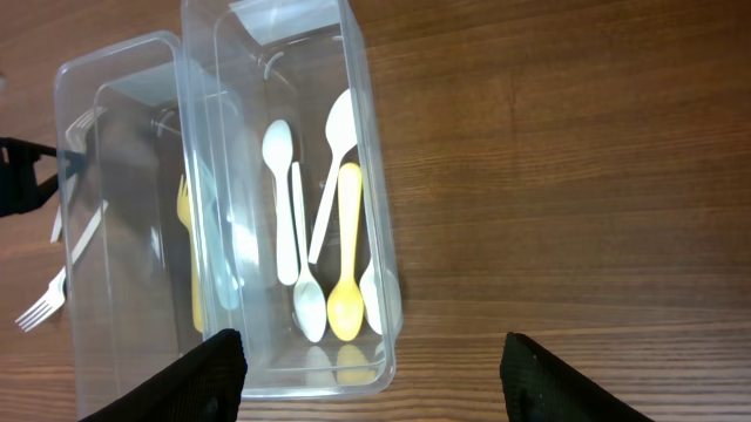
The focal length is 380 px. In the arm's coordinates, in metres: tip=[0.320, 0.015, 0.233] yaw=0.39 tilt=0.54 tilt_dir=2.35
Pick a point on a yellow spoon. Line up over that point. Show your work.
Yellow spoon: pixel (345, 306)
Spot straight below the gripper: (434, 268)
Error right in the image ≈ -0.077 m
Error up in the image ≈ -0.034 m
Image right, in the arm's axes = (cos(yaw), sin(yaw)) = (cos(0.39), sin(0.39)) = (0.925, 0.380)
Image up, in the arm's axes = (-sin(yaw), cos(yaw)) = (-0.380, 0.925)
Move = error right · image right + error up · image up = -0.077 · (0.925, 0.380) + (-0.034) · (-0.380, 0.925) = (-0.058, -0.061) m
Target = tip + move = (0.320, 0.015) + (-0.058, -0.061) = (0.262, -0.046) m
Length of the move = √((-0.058)² + (-0.061)²) = 0.084 m
Lined up before the move (within 0.02 m)? 0.084 ≥ 0.02, so no
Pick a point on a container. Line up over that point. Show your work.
Container: pixel (129, 82)
Spot straight below the gripper: (434, 268)
Error right in the image ≈ -0.278 m
Error up in the image ≈ 0.171 m
Image right, in the arm's axes = (cos(yaw), sin(yaw)) = (cos(0.39), sin(0.39)) = (0.925, 0.380)
Image up, in the arm's axes = (-sin(yaw), cos(yaw)) = (-0.380, 0.925)
Move = error right · image right + error up · image up = -0.278 · (0.925, 0.380) + 0.171 · (-0.380, 0.925) = (-0.322, 0.053) m
Target = tip + move = (0.320, 0.015) + (-0.322, 0.053) = (-0.002, 0.068) m
Length of the move = √((-0.322)² + 0.053²) = 0.326 m
Lined up before the move (within 0.02 m)? 0.326 ≥ 0.02, so no
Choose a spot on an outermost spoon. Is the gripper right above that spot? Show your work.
Outermost spoon: pixel (309, 293)
Spot straight below the gripper: (434, 268)
Error right in the image ≈ -0.114 m
Error up in the image ≈ -0.025 m
Image right, in the arm's axes = (cos(yaw), sin(yaw)) = (cos(0.39), sin(0.39)) = (0.925, 0.380)
Image up, in the arm's axes = (-sin(yaw), cos(yaw)) = (-0.380, 0.925)
Move = error right · image right + error up · image up = -0.114 · (0.925, 0.380) + (-0.025) · (-0.380, 0.925) = (-0.096, -0.066) m
Target = tip + move = (0.320, 0.015) + (-0.096, -0.066) = (0.224, -0.051) m
Length of the move = √((-0.096)² + (-0.066)²) = 0.116 m
Lined up (within 0.02 m)? 0.116 ≥ 0.02, so no
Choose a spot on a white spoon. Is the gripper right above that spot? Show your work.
White spoon: pixel (277, 140)
Spot straight below the gripper: (434, 268)
Error right in the image ≈ -0.150 m
Error up in the image ≈ 0.121 m
Image right, in the arm's axes = (cos(yaw), sin(yaw)) = (cos(0.39), sin(0.39)) = (0.925, 0.380)
Image up, in the arm's axes = (-sin(yaw), cos(yaw)) = (-0.380, 0.925)
Move = error right · image right + error up · image up = -0.150 · (0.925, 0.380) + 0.121 · (-0.380, 0.925) = (-0.185, 0.055) m
Target = tip + move = (0.320, 0.015) + (-0.185, 0.055) = (0.135, 0.070) m
Length of the move = √((-0.185)² + 0.055²) = 0.193 m
Lined up (within 0.02 m)? 0.193 ≥ 0.02, so no
